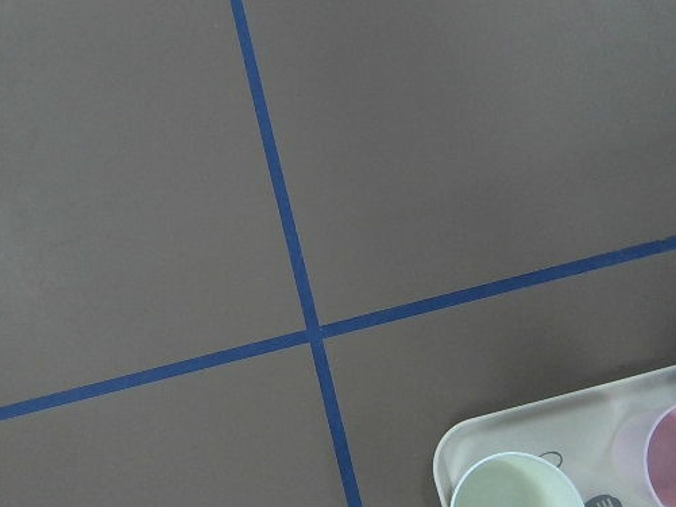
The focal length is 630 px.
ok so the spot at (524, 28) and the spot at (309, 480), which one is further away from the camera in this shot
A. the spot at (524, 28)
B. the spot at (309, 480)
A

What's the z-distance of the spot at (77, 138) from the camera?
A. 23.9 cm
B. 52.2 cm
B

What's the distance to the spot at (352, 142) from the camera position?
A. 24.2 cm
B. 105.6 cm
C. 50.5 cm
C

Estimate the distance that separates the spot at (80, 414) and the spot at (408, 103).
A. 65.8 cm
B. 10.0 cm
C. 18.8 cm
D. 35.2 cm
D

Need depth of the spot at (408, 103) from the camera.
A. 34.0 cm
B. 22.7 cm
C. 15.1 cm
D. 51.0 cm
D

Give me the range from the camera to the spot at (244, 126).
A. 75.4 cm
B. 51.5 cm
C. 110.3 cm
B

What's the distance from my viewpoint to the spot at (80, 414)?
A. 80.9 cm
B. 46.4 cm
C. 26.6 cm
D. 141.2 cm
B

